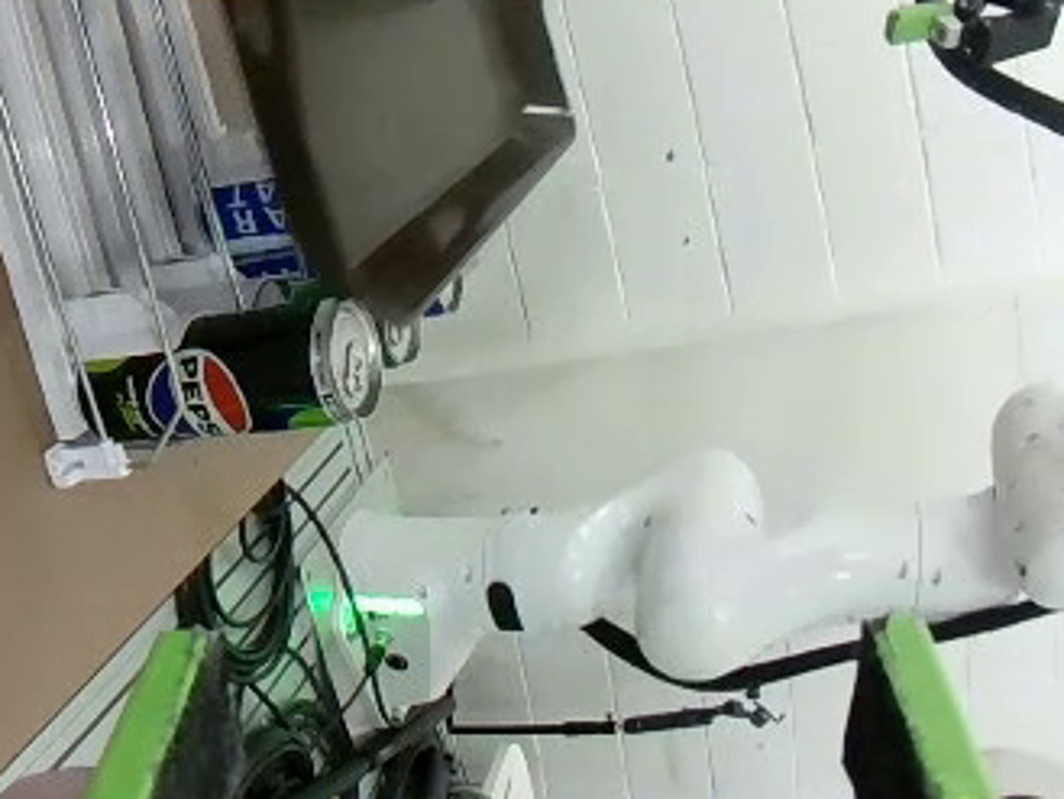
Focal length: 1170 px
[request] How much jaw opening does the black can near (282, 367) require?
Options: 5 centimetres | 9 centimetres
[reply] 5 centimetres
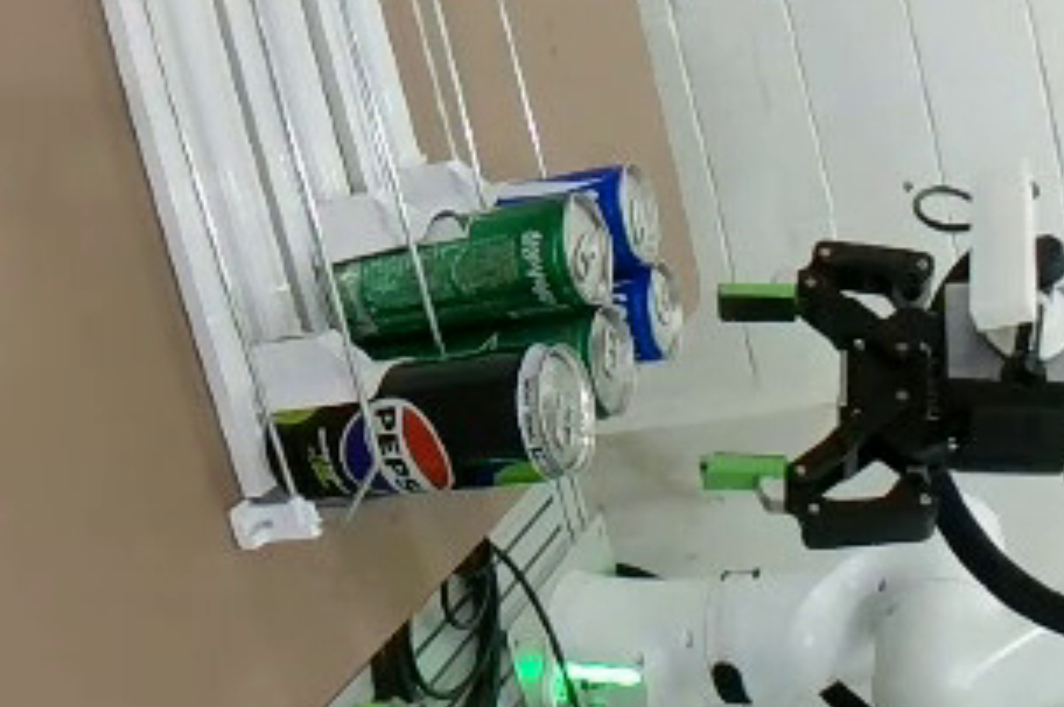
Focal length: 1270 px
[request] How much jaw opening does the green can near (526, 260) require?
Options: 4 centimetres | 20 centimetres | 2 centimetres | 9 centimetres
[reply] 4 centimetres
